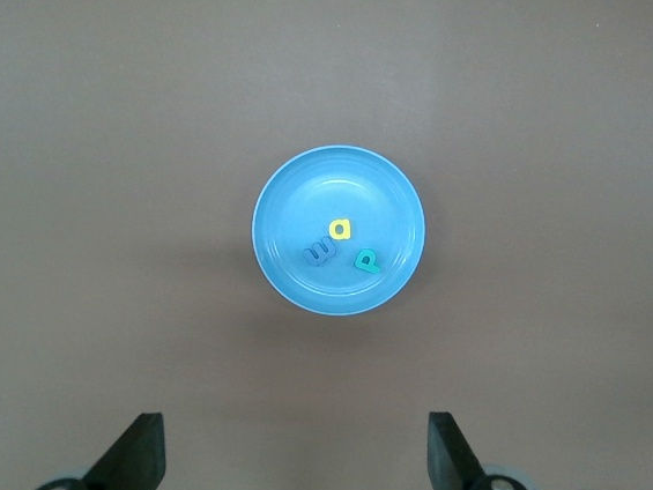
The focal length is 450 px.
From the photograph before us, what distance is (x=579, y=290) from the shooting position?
0.549 m

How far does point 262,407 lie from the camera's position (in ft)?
1.900

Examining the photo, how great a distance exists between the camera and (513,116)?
514 millimetres

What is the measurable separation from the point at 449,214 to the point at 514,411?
27.7cm

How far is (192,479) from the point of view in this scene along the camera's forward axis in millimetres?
600

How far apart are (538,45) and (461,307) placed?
0.313m

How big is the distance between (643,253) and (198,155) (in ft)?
1.795

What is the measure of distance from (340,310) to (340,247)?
0.074 meters

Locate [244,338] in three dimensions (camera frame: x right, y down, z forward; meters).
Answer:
(-0.103, 0.117, 0.562)

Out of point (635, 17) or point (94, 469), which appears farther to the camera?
point (635, 17)

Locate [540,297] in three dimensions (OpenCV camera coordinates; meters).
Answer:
(0.264, 0.065, 0.550)

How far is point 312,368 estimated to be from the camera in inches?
22.40

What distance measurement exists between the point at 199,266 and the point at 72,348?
0.663 ft

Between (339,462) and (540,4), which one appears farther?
(339,462)

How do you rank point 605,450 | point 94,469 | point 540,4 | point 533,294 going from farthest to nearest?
point 605,450 > point 533,294 > point 540,4 > point 94,469

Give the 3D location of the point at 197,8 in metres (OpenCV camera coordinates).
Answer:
(-0.143, -0.261, 0.496)

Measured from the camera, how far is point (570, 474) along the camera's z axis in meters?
0.594

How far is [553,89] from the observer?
50.8 centimetres

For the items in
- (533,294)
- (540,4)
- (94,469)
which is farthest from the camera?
(533,294)

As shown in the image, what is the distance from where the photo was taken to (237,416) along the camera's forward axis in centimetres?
58.2

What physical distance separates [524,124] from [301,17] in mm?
279

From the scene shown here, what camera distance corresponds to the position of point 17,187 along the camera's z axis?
1.741ft

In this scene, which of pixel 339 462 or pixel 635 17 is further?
pixel 339 462
